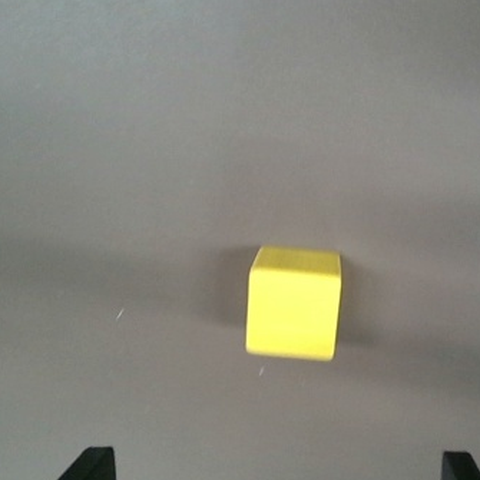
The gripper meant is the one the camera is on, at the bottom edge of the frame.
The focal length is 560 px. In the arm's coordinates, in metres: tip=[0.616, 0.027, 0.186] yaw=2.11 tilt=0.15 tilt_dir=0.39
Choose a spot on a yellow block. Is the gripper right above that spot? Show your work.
Yellow block: pixel (295, 282)
Where the gripper would land: (303, 302)
Gap right in the image ≈ -0.004 m
Gap up in the image ≈ 0.011 m
Image right, in the arm's axes = (cos(yaw), sin(yaw)) = (cos(2.11), sin(2.11)) = (-0.513, 0.858)
Image up, in the arm's axes = (-sin(yaw), cos(yaw)) = (-0.858, -0.513)
Move = gap right × image right + gap up × image up = -0.004 × (-0.513, 0.858) + 0.011 × (-0.858, -0.513) = (-0.007, -0.009) m
Target = tip + move = (0.616, 0.027) + (-0.007, -0.009) = (0.609, 0.018) m
Distance to move = √((-0.007)² + (-0.009)²) = 0.011 m
Lined up (within 0.02 m)? 0.011 < 0.02, so yes
